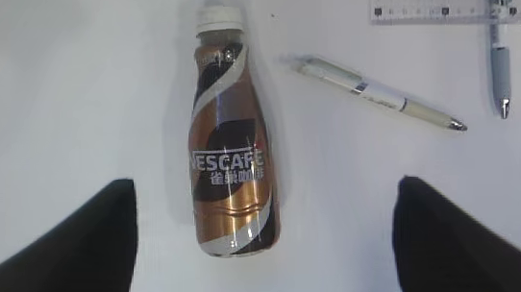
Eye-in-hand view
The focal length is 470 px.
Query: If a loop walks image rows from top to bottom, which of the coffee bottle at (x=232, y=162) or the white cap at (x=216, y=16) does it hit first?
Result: the white cap
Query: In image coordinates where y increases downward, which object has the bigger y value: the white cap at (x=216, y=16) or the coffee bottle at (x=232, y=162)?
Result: the coffee bottle
